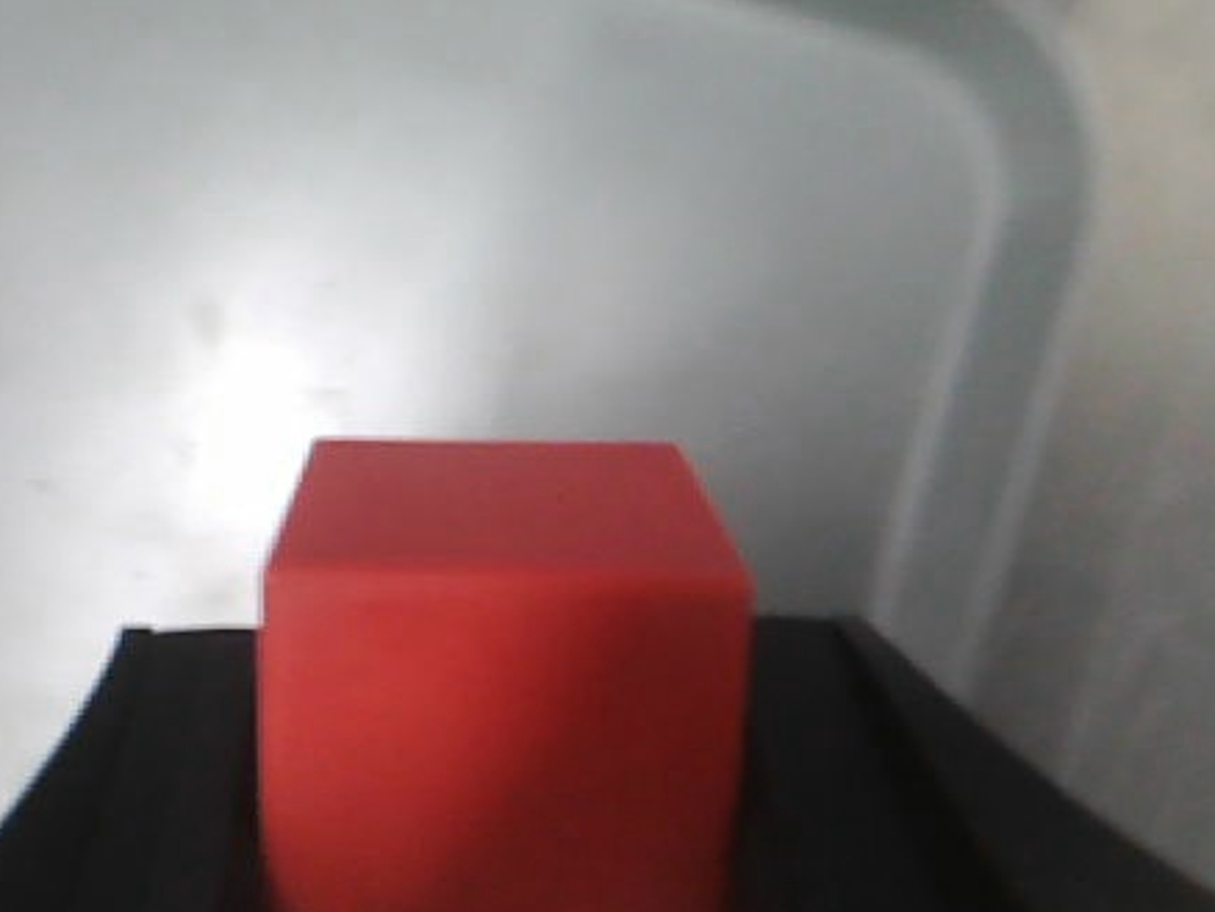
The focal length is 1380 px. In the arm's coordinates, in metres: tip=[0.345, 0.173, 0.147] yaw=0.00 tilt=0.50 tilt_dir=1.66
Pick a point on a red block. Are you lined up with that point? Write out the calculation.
Red block: pixel (506, 627)
Where the gripper would land: (484, 693)
Offset right in the picture ≈ 0.002 m
Offset up in the picture ≈ 0.007 m
Picture right, in the arm's axes = (cos(yaw), sin(yaw)) = (cos(0.00), sin(0.00)) = (1.000, 0.000)
Picture up, in the arm's axes = (-sin(yaw), cos(yaw)) = (0.000, 1.000)
Move = offset right × picture right + offset up × picture up = 0.002 × (1.000, 0.000) + 0.007 × (0.000, 1.000) = (0.002, 0.007) m
New position = tip + move = (0.345, 0.173) + (0.002, 0.007) = (0.347, 0.180) m
Length of the move = √(0.002² + 0.007²) = 0.007 m
Lined up (within 0.02 m)? 0.007 < 0.02, so yes
